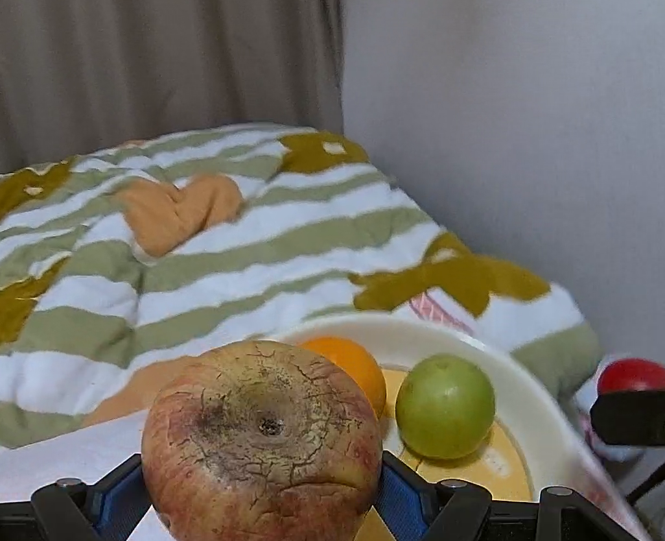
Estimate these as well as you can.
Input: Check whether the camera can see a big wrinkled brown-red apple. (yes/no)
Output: yes
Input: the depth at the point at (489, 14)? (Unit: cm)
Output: 73.2 centimeters
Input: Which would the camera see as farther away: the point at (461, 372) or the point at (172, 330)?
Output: the point at (172, 330)
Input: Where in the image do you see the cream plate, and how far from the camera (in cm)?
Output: (516, 375), 25.7 centimeters
